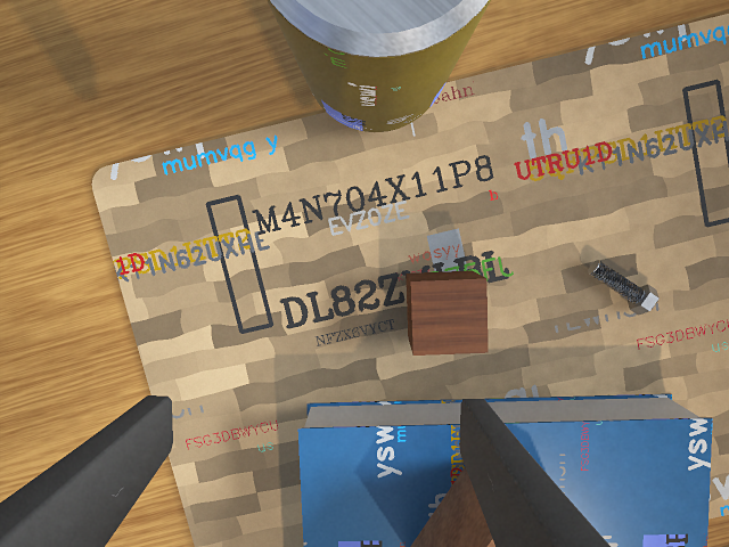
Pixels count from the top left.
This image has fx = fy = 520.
Centering the claw on the bolt means moving it 13 centimeters to the right and 2 centimeters up.
Taken left-right from the claw, the book is located 11 centimeters to the right.
With the gripper as reference, the can sits to the right.
Along its own axes, the gripper should go toward the block at pixel (447, 312) by 5 centimeters to the right and 1 centimeter up.
Measured left/right from the fingertips, point (265, 530) sits 4 centimeters to the left.
For the fingers to line up with point (218, 86), the hand should shift 5 centimeters to the left.
